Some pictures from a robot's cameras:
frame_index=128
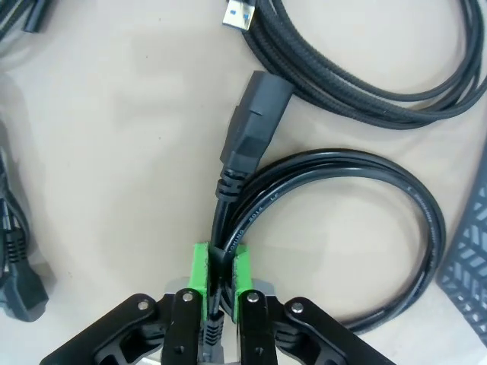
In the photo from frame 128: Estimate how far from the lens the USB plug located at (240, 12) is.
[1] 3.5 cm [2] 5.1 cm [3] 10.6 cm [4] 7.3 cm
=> 3
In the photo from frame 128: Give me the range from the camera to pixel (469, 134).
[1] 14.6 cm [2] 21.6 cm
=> 1
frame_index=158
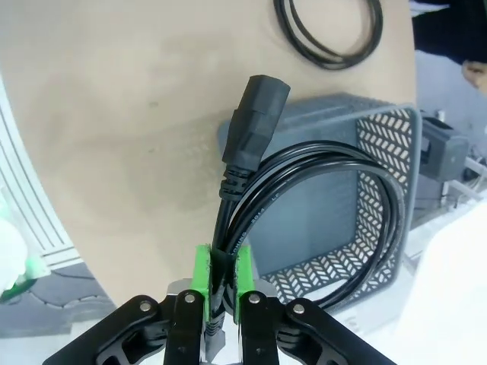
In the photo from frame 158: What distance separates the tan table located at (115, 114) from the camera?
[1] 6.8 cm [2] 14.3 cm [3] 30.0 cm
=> 3
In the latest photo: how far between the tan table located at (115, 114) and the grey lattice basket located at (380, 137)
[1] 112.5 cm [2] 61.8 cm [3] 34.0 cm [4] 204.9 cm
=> 3
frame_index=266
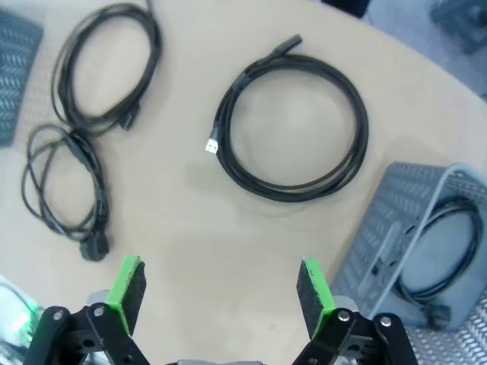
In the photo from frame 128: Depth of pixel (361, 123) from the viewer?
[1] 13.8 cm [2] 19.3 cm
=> 1
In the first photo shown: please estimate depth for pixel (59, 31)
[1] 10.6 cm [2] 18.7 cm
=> 1
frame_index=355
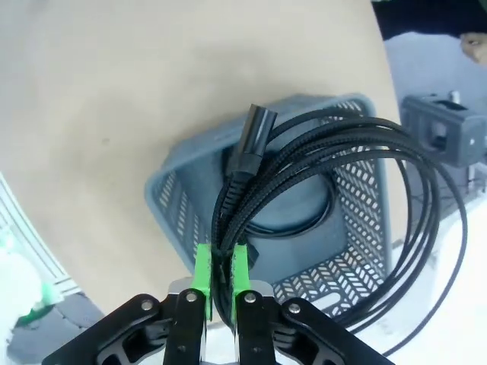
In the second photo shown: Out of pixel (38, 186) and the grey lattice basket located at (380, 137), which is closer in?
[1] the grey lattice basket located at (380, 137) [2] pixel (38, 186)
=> 1
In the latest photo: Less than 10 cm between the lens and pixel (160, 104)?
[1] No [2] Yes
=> 1
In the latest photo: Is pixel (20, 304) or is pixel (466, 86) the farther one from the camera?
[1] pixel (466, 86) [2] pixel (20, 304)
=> 1
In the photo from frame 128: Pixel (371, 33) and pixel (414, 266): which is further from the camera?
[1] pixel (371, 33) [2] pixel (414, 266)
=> 2
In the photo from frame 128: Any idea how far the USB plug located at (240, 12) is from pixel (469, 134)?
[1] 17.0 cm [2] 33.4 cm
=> 1
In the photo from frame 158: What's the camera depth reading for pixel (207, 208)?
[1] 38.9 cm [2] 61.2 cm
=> 1
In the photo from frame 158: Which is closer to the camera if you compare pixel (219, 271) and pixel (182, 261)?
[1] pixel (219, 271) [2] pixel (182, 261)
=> 1
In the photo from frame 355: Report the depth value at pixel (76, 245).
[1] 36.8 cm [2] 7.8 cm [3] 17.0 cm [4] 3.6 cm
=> 1
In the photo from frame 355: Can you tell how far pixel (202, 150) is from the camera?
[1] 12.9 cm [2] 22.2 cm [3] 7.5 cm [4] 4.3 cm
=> 2
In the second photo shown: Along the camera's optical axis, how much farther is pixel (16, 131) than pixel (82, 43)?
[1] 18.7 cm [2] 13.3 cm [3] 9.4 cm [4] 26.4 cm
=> 2
